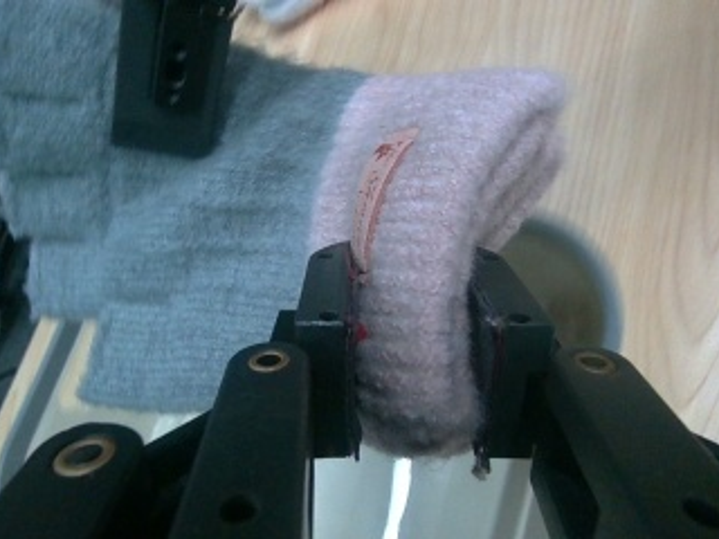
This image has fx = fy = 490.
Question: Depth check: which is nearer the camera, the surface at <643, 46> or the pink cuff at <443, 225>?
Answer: The pink cuff at <443, 225>

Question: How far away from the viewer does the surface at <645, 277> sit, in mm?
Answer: Around 221 mm

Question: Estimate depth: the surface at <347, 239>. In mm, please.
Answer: Around 109 mm

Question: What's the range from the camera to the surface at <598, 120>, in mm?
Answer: Around 255 mm

